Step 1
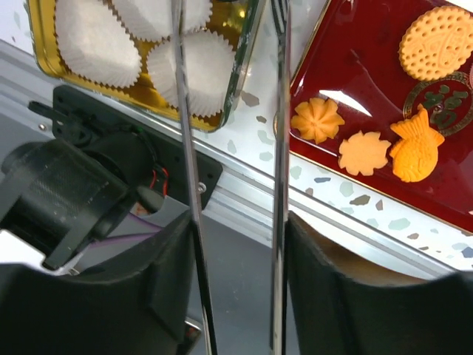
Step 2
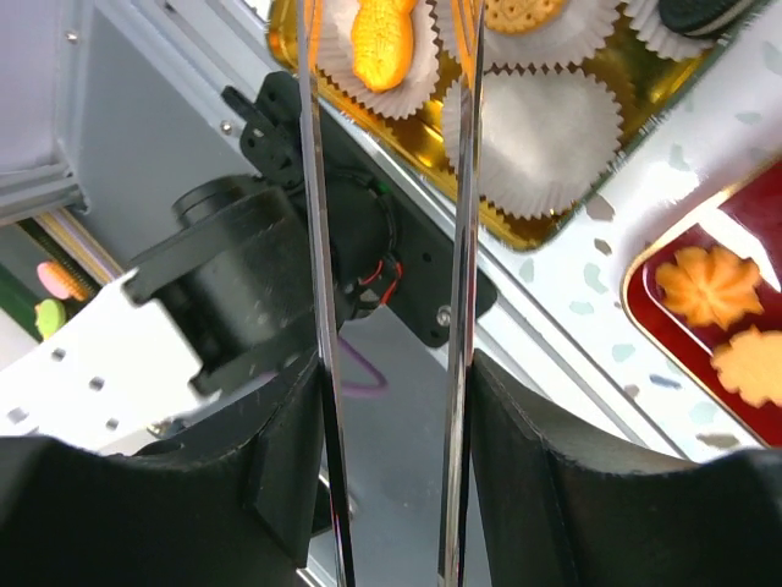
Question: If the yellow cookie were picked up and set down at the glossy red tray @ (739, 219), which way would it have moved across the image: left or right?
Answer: right

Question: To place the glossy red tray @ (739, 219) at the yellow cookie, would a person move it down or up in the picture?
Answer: up

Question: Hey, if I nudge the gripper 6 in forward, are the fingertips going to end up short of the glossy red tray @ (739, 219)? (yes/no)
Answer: no

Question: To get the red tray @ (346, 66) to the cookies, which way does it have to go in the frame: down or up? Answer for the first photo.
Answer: down

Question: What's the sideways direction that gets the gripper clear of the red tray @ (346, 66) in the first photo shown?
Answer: left

